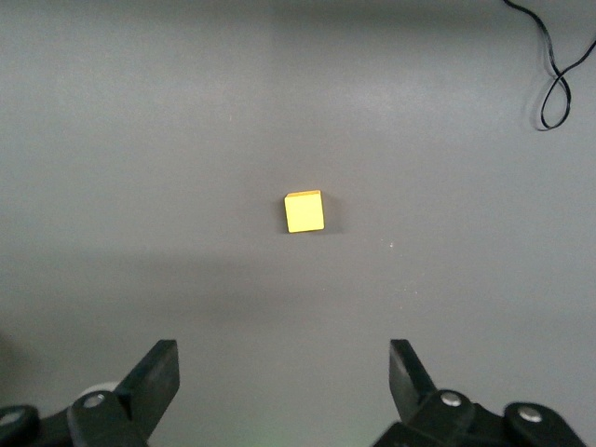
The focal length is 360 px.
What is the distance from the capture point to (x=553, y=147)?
0.521 metres

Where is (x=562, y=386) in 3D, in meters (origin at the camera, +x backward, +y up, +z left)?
(-0.592, -0.267, -0.434)

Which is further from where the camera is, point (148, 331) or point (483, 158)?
point (148, 331)

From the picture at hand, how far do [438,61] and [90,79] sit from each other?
509 millimetres

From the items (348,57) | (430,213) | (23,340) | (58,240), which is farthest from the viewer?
(23,340)

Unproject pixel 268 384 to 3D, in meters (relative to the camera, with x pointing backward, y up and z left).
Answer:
(-0.617, -0.274, 0.055)

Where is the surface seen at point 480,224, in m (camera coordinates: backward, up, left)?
(-0.547, 0.000, -0.276)

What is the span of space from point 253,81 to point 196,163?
0.487 ft

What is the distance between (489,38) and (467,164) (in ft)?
0.572

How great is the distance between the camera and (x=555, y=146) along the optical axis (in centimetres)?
52.0

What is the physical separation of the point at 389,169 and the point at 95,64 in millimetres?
464

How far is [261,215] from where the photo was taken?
1.840ft

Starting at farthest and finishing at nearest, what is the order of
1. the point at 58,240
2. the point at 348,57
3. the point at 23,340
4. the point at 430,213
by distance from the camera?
the point at 23,340 > the point at 58,240 > the point at 430,213 > the point at 348,57

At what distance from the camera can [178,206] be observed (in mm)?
564

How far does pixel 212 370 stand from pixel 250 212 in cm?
28.4

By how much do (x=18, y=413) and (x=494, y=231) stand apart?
588 mm

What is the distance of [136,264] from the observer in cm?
58.6

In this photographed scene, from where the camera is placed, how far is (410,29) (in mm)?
500

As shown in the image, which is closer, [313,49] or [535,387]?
[313,49]

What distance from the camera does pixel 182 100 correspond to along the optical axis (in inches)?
20.97

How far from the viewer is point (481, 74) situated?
0.507m

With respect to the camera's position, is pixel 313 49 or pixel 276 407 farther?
pixel 276 407

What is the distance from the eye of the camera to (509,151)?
1.722ft
